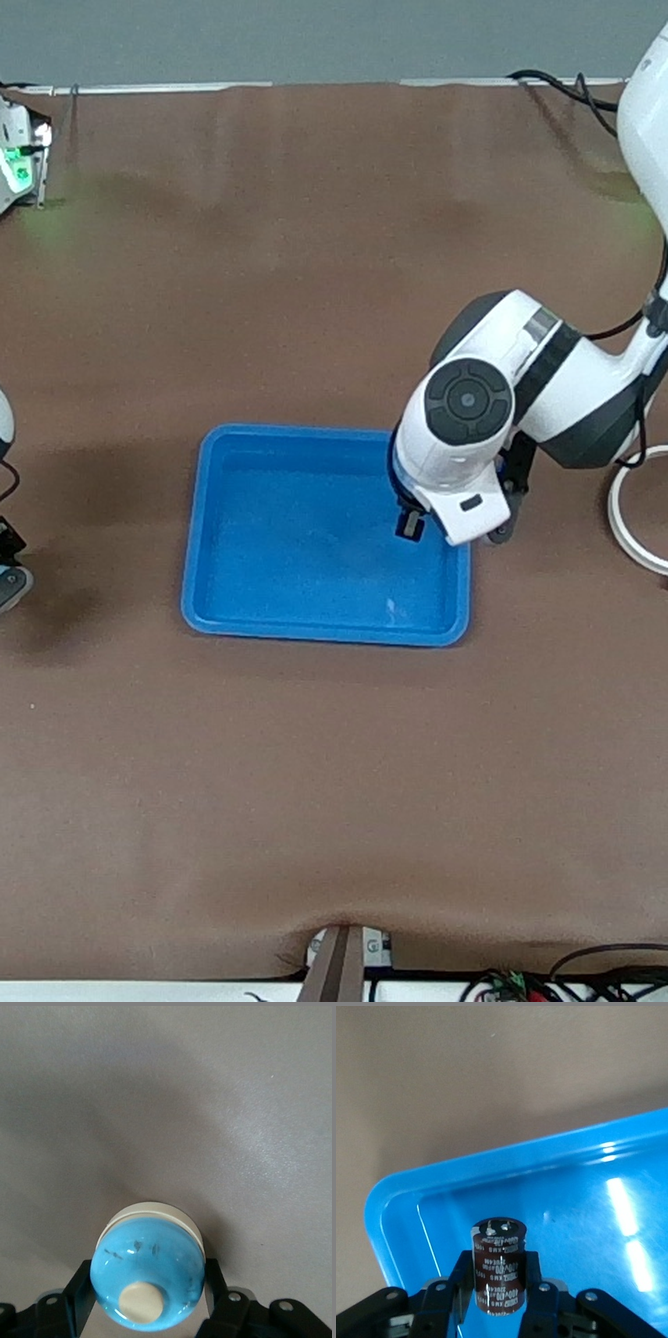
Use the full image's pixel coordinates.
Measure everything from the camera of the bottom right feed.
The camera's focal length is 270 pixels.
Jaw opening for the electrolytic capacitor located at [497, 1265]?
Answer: 2.7 centimeters
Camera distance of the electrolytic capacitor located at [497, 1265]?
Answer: 13.5 centimeters
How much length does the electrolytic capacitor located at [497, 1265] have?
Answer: 5.1 centimeters
